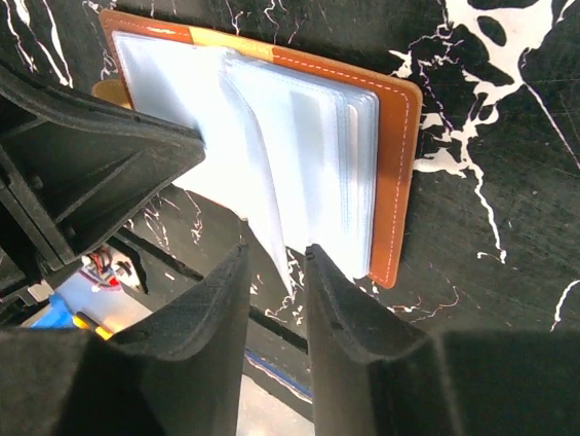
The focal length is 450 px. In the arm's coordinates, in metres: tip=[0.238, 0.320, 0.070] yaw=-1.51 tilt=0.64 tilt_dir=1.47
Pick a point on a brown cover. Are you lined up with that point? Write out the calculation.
Brown cover: pixel (399, 96)
Where the gripper would land if lowered straight down: (339, 180)
Offset right in the image ≈ 0.013 m
Offset up in the image ≈ 0.040 m
Image right, in the arm's axes = (cos(yaw), sin(yaw)) = (cos(-1.51), sin(-1.51)) = (0.061, -0.998)
Image up, in the arm's axes = (-sin(yaw), cos(yaw)) = (0.998, 0.061)
Move = offset right × image right + offset up × image up = 0.013 × (0.061, -0.998) + 0.040 × (0.998, 0.061) = (0.041, -0.011) m
Target = tip + move = (0.238, 0.320) + (0.041, -0.011) = (0.279, 0.309) m
Distance to move = √(0.041² + (-0.011)²) = 0.042 m
Lined up (within 0.02 m)? 0.042 ≥ 0.02, so no
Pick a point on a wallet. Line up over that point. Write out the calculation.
Wallet: pixel (306, 121)
Where the gripper would land if lowered straight down: (339, 180)
Offset right in the image ≈ -0.017 m
Offset up in the image ≈ 0.021 m
Image right, in the arm's axes = (cos(yaw), sin(yaw)) = (cos(-1.51), sin(-1.51)) = (0.061, -0.998)
Image up, in the arm's axes = (-sin(yaw), cos(yaw)) = (0.998, 0.061)
Move = offset right × image right + offset up × image up = -0.017 × (0.061, -0.998) + 0.021 × (0.998, 0.061) = (0.020, 0.018) m
Target = tip + move = (0.238, 0.320) + (0.020, 0.018) = (0.258, 0.338) m
Distance to move = √(0.020² + 0.018²) = 0.027 m
Lined up to begin with (within 0.02 m)? 0.027 ≥ 0.02, so no
